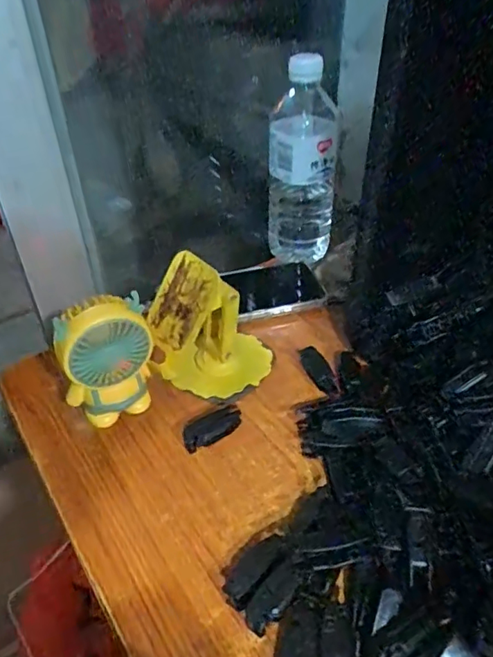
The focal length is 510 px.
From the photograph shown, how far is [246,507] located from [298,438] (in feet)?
0.232

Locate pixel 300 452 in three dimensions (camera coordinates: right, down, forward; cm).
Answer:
(4.1, 9.4, 39.0)

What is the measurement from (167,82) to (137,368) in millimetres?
268

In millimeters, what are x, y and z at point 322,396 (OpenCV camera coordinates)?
(64, 57, 432)

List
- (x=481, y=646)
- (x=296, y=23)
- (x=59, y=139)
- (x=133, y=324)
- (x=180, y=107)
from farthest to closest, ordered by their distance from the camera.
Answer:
(x=59, y=139), (x=180, y=107), (x=296, y=23), (x=133, y=324), (x=481, y=646)

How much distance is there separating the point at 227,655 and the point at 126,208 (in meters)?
0.588

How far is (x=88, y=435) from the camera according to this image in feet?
1.340

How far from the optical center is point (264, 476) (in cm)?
37.6

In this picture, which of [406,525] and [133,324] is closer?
[406,525]

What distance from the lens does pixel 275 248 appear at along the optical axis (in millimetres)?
620

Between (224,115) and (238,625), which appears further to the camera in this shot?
(224,115)

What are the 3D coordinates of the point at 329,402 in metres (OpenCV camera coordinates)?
(0.069, 0.061, 0.422)

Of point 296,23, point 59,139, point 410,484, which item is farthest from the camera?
point 59,139

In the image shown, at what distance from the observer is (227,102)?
533mm

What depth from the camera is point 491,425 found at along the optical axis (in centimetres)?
32.9

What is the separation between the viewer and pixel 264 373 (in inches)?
17.60

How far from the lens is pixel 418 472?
331 millimetres

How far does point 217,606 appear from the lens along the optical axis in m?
0.306

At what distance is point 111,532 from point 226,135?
444 mm

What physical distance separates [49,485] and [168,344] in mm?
136

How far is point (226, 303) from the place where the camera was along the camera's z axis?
41.6cm

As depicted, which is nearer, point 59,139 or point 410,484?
point 410,484

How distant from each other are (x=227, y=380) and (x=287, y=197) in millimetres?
230
